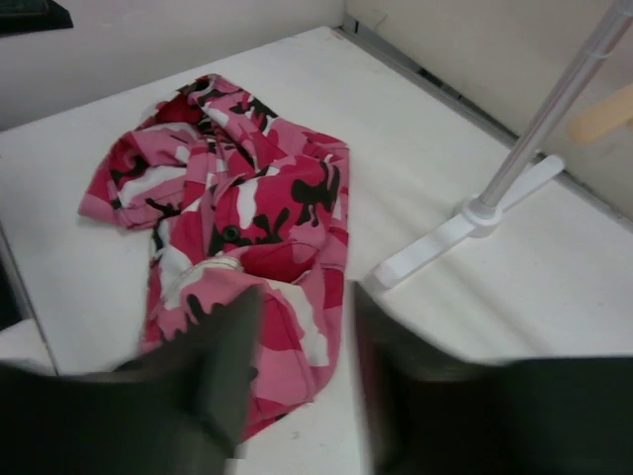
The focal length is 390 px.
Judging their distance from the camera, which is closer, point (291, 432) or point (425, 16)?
point (291, 432)

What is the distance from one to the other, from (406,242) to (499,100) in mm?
356

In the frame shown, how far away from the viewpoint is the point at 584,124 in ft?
0.781

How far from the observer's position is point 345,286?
47.4 centimetres

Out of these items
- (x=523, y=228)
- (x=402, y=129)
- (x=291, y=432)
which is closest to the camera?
(x=291, y=432)

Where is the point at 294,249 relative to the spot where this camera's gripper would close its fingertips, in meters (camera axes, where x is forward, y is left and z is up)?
(0.272, 0.021, 0.009)

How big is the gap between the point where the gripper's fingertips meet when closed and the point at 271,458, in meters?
0.286

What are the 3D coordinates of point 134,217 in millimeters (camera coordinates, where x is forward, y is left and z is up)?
(495, 235, 30)

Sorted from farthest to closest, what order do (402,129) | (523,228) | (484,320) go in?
(402,129), (523,228), (484,320)

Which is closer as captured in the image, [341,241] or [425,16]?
[341,241]

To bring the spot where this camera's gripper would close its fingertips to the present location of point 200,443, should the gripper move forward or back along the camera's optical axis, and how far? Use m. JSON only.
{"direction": "back", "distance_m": 0.078}

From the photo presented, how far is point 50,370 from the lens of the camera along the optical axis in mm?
399

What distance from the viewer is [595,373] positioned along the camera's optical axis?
3.3 centimetres

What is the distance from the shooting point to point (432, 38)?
2.378ft

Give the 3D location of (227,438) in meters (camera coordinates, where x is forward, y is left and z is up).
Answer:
(0.091, 0.021, -0.046)

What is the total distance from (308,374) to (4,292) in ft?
1.203

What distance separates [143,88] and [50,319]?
44.1cm

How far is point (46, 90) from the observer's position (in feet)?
2.207

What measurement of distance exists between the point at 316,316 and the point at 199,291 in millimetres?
123

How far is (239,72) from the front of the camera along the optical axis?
2.404 feet

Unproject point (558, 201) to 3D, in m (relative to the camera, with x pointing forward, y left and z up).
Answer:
(0.577, -0.357, 0.058)

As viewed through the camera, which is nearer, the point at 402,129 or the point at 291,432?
the point at 291,432

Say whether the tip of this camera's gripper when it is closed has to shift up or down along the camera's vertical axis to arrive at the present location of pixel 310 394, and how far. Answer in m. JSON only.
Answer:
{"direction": "down", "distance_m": 0.127}

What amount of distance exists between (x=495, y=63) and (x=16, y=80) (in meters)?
0.796

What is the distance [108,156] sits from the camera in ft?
1.657

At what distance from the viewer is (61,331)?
426 mm

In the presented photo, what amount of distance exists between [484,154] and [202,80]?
0.459 meters
